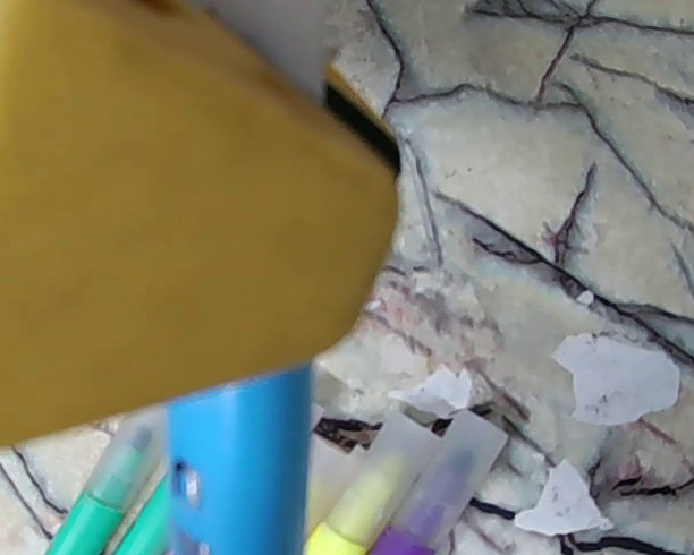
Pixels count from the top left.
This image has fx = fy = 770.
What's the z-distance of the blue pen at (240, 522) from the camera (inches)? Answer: ~2.7 inches
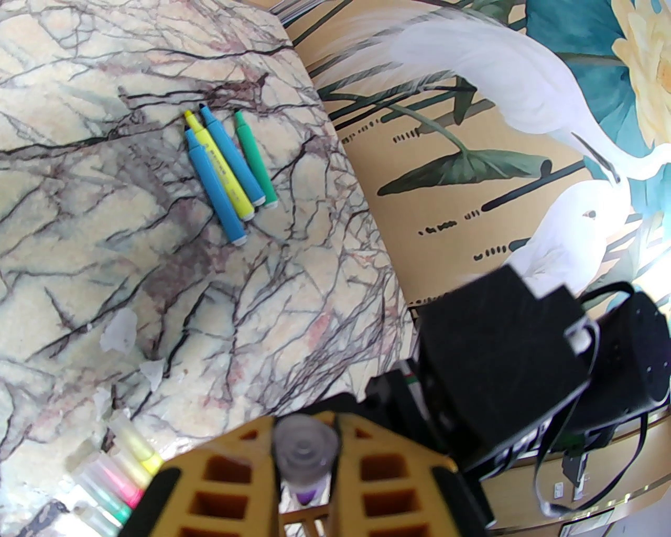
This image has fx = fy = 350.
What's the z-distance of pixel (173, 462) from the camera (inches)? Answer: ~2.4 inches
